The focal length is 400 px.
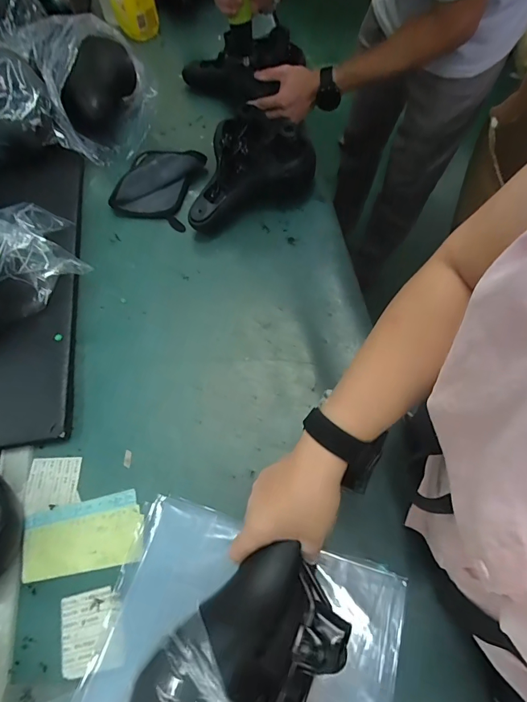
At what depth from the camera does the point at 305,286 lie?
2.079 ft

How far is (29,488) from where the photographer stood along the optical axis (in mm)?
511

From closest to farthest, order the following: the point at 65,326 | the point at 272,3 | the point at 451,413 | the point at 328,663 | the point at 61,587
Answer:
the point at 451,413 → the point at 328,663 → the point at 61,587 → the point at 65,326 → the point at 272,3

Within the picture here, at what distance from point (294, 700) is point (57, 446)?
395 mm

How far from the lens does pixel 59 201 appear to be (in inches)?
30.18

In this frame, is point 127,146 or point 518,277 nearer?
point 518,277

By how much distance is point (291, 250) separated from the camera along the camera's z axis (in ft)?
2.190

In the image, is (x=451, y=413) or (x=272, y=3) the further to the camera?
(x=272, y=3)

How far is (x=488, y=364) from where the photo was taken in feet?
0.768

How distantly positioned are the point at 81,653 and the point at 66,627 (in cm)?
3.3

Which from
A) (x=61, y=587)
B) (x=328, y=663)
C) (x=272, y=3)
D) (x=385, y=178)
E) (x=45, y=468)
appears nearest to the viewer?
(x=328, y=663)

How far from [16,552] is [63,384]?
208mm

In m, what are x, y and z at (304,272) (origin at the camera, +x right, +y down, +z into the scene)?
(0.065, -0.126, 0.644)

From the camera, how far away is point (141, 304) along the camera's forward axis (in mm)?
629

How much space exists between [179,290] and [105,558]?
0.383 metres

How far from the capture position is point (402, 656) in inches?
16.82

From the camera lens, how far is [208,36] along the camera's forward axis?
0.975m

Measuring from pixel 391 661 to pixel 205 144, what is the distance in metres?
0.880

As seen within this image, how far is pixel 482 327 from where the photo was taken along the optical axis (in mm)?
235

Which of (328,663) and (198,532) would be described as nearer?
(328,663)

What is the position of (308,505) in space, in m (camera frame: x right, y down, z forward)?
(0.039, 0.132, 0.344)

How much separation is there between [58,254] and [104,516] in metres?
0.379

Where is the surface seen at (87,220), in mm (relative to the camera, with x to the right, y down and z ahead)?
(-309, -229, 705)
